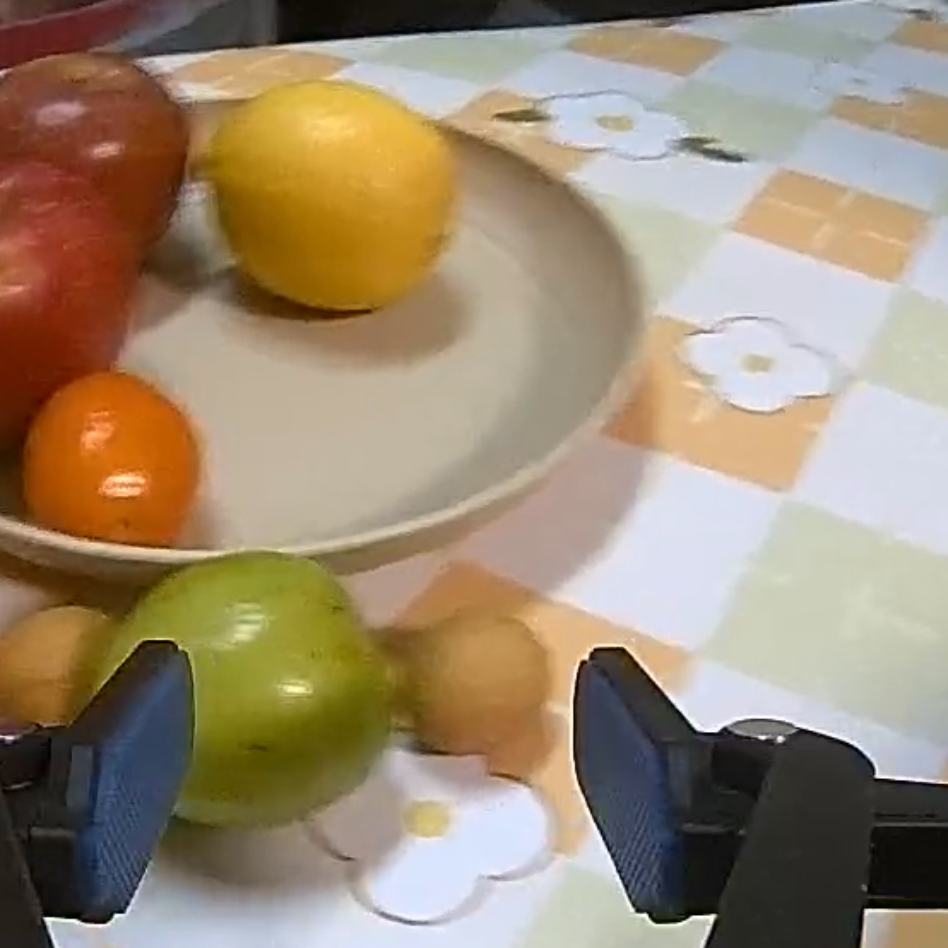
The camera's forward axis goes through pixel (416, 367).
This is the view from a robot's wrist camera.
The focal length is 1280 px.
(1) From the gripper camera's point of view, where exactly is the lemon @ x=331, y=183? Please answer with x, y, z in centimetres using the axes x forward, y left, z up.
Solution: (29.7, 1.1, 4.4)
